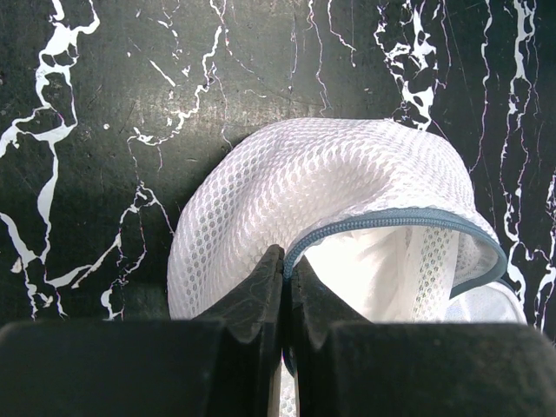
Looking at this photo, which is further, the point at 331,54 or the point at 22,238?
the point at 331,54

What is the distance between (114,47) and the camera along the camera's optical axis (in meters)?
0.20

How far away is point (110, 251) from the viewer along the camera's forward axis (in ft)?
0.67

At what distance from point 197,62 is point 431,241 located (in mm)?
155

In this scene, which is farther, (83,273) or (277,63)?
(277,63)

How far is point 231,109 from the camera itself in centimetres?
21.9

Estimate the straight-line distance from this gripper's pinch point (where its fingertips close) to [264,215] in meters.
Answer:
0.02

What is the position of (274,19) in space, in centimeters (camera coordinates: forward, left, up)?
(22.2, 0.2, 11.1)

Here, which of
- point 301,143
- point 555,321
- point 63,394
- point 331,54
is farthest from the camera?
point 555,321

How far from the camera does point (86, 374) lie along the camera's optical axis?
3.1 centimetres

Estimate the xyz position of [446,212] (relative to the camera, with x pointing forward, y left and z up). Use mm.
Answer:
(107, -49, -1)

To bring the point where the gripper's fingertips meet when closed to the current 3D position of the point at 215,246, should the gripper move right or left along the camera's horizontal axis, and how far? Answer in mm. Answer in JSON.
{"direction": "left", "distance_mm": 32}

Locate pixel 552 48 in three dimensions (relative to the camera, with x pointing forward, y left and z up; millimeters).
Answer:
(299, -227, 132)

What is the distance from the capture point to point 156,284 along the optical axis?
21.5 centimetres

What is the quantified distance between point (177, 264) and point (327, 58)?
0.15 meters

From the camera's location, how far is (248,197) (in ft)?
0.53

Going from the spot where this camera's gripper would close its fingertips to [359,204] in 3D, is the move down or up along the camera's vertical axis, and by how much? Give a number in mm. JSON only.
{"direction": "up", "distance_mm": 20}

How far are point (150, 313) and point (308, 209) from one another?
0.423ft

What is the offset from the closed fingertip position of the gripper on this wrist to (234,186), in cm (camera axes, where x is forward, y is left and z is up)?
(3.1, 2.4, 3.0)

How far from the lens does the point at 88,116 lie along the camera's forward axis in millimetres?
195

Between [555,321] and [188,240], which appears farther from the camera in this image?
[555,321]

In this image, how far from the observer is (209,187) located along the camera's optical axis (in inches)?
7.37

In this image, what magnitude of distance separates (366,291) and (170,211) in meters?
0.12

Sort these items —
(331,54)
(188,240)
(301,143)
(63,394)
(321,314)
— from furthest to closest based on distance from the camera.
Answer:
(331,54), (188,240), (301,143), (321,314), (63,394)

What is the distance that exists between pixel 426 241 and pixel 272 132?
3.59 inches

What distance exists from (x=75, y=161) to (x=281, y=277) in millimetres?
142

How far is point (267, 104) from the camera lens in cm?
22.5
